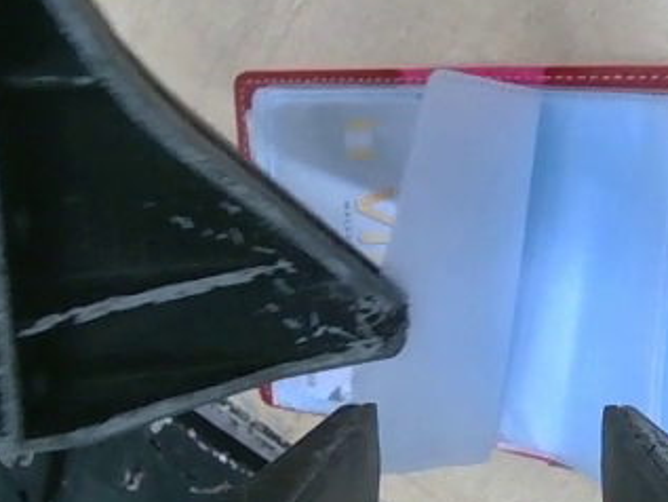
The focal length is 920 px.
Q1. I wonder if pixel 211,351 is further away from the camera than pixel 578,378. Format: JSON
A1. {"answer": false}

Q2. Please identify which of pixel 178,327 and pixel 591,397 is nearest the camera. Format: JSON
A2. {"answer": "pixel 178,327"}

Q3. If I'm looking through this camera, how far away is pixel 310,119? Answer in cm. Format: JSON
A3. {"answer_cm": 25.4}

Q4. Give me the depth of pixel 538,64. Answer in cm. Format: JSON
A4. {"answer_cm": 22.4}

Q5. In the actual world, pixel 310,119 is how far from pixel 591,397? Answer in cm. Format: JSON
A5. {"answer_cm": 10.5}

